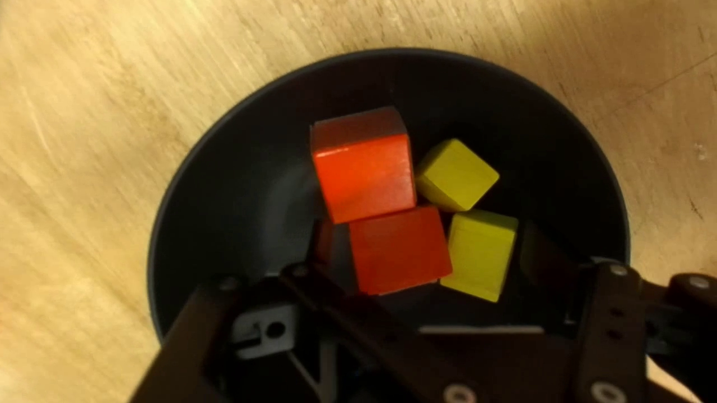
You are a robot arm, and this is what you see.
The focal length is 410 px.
**Question:** In the real world, how wide is the red block at (399, 247) (cm)? Round it. Leave out the unit.
**Answer:** 4

**Question:** what's the real distance the small yellow block at (456, 177) to the bowl at (242, 203)
(Unit: cm) Round it. Leave out the unit.
**Answer:** 9

